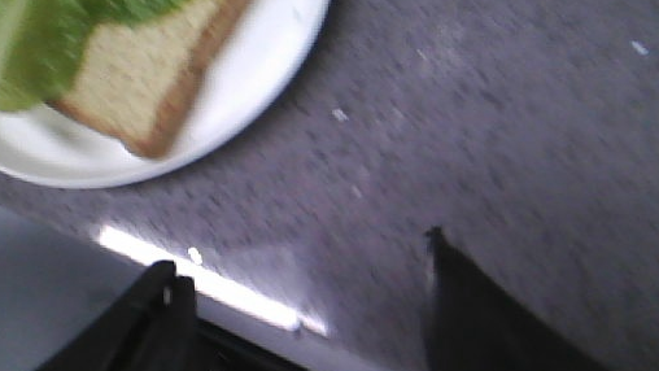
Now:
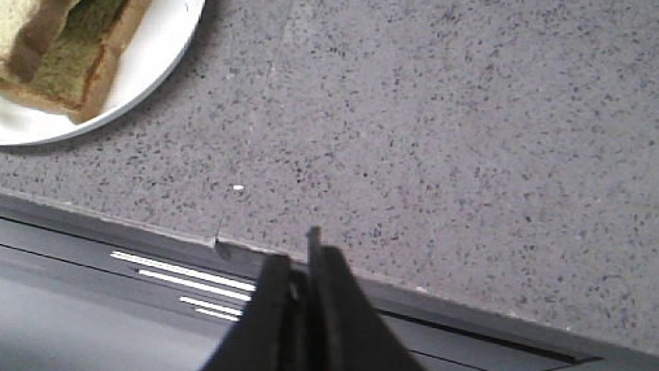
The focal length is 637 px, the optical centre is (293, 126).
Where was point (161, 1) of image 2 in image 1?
[266, 1]
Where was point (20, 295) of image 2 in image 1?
hidden
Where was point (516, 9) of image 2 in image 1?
out of view
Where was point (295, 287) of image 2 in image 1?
on the gripper
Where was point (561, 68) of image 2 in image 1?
out of view
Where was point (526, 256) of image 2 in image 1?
out of view
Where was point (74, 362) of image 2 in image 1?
hidden
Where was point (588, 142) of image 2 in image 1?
out of view
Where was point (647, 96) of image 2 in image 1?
out of view
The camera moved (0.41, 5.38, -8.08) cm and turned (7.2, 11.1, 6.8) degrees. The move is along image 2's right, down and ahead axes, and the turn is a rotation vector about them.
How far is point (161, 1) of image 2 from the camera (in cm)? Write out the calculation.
Same point in image 1: (266, 1)
Lens distortion: small
With the camera's turn undone = (266, 1) rotated by (-7.2, -11.1, -6.8) degrees = (131, 92)
Parallax in y = 92 - 1 = 91 px
Pixels from centre = 92 - 126 = -34 px
Depth = (focal length * move down - pixels from centre * move ahead) / parallax = (637 * 5.38 - (-34) * (-8.08)) / 91 = (3427.06 - 274.72) / 91 = 3152.34 / 91 = 34.6 cm
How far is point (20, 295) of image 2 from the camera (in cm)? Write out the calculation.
Same point in image 1: hidden, so can't triangulate
Depth by eye ~ 114.3 cm
